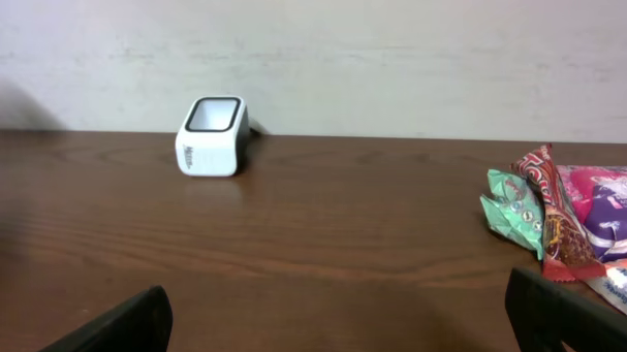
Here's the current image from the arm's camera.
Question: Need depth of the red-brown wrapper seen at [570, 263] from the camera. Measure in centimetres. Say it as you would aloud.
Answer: thirty centimetres

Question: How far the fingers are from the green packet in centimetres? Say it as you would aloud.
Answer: thirty-two centimetres

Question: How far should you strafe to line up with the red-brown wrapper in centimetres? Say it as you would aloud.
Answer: right twenty-two centimetres

